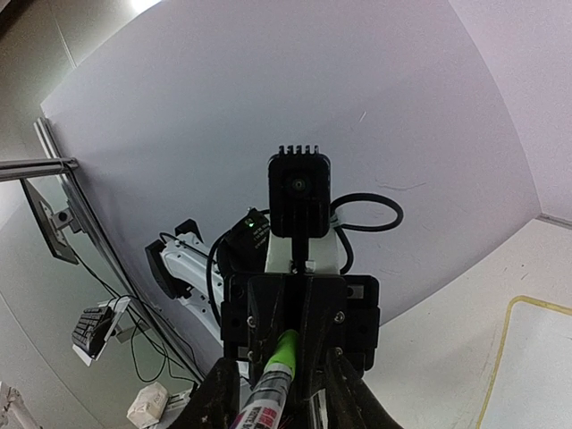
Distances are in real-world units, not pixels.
1. I'd like to know the distance between the point at <205, 250> and the point at <206, 403>.
15.9 inches
2. Not the pixel distance, the real one: how far is the point at <130, 288> from the point at <474, 33>?
41.4 inches
3. Please determine how far apart the point at <242, 72> and the point at <491, 161> are.
24.8 inches
